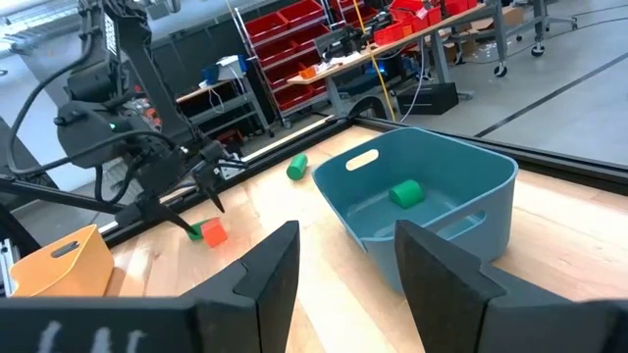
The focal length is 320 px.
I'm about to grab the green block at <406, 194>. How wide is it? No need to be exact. Best guess: 4 cm.
